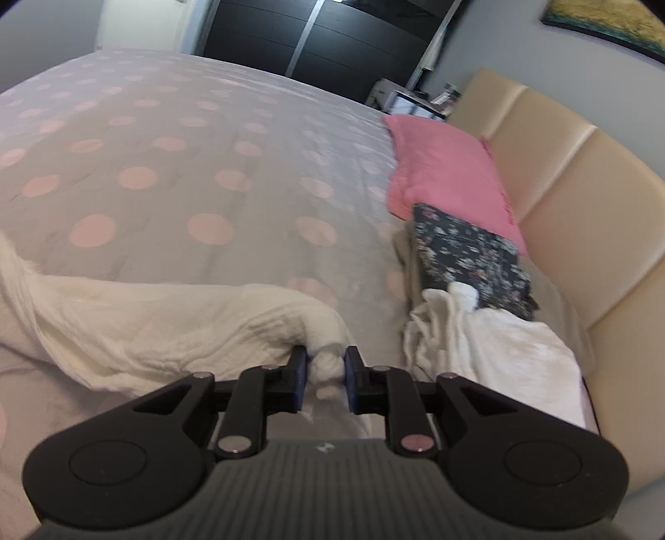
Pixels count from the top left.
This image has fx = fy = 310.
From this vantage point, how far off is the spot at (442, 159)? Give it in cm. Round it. 85 centimetres.
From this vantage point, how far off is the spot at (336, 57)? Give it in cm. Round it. 193 centimetres.
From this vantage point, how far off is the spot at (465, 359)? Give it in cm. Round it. 29 centimetres.
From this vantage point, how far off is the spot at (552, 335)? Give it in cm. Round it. 40 centimetres.
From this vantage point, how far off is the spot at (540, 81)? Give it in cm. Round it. 97 centimetres.
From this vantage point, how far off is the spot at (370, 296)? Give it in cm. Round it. 49 centimetres.
